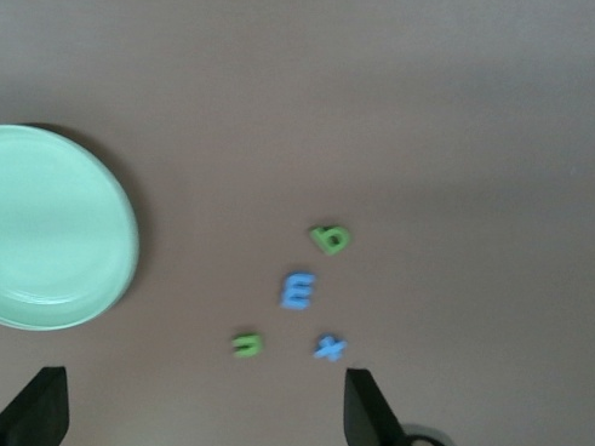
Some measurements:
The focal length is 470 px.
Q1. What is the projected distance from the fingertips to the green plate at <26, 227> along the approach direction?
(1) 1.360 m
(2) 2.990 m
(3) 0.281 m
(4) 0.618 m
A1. (3)

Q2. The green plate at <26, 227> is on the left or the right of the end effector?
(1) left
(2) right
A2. (1)

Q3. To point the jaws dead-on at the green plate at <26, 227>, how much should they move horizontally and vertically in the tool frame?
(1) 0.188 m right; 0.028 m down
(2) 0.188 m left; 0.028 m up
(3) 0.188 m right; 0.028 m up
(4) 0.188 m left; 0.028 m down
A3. (2)

